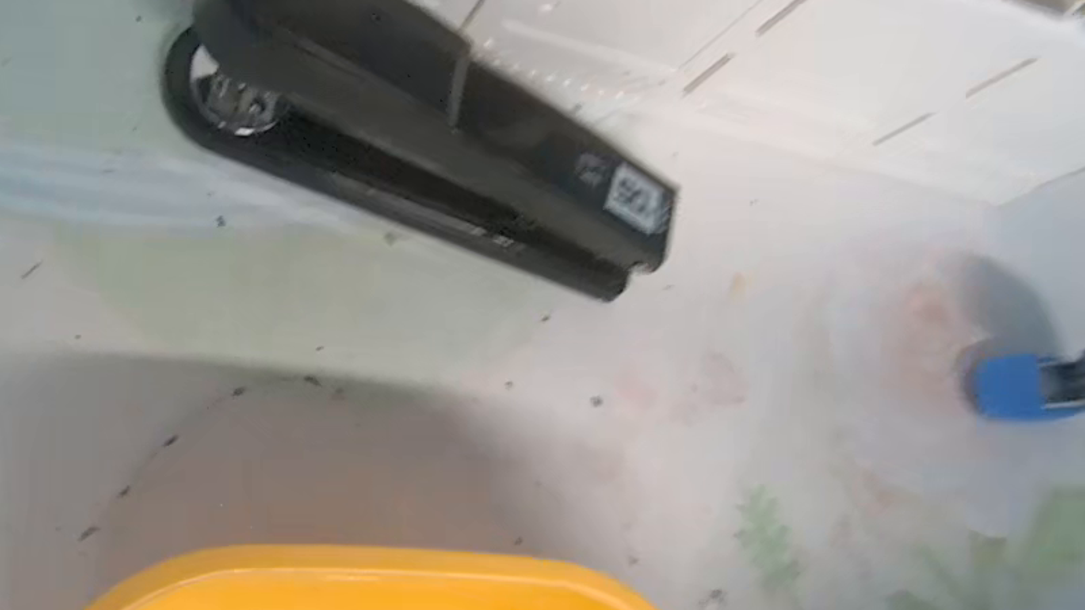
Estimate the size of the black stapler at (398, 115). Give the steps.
Actual span ≈ 14.4 cm
Opposite edges: (193, 13), (665, 249)
Span in the image = √((665 - 193)² + (249 - 13)²) = 528 px
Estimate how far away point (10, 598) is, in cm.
22.8
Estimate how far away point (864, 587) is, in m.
0.320
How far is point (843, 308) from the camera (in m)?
0.335
